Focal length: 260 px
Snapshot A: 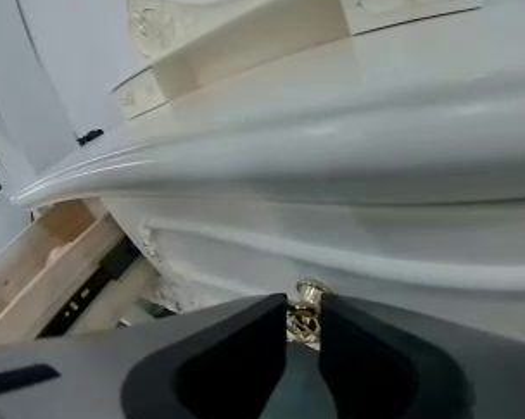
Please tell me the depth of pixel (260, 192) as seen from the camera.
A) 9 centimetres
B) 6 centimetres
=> A) 9 centimetres
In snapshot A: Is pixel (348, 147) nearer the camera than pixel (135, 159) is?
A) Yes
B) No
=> A) Yes
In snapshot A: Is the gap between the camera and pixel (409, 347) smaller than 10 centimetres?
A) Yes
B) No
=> A) Yes
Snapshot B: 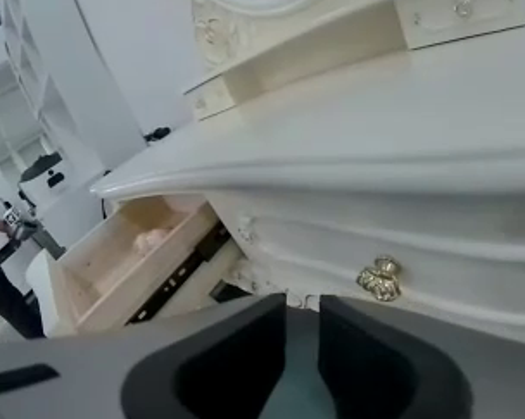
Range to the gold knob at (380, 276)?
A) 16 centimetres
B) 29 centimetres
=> A) 16 centimetres
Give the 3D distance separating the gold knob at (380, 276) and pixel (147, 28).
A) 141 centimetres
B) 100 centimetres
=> B) 100 centimetres
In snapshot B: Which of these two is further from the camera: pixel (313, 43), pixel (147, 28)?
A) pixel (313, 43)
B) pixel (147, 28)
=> B) pixel (147, 28)
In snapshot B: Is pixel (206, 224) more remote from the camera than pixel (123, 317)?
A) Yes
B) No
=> A) Yes
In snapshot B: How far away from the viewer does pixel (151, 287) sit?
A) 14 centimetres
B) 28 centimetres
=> B) 28 centimetres
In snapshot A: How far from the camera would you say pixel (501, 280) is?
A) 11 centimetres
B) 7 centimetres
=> B) 7 centimetres
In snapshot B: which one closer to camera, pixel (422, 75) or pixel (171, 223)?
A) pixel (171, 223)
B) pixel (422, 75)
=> B) pixel (422, 75)
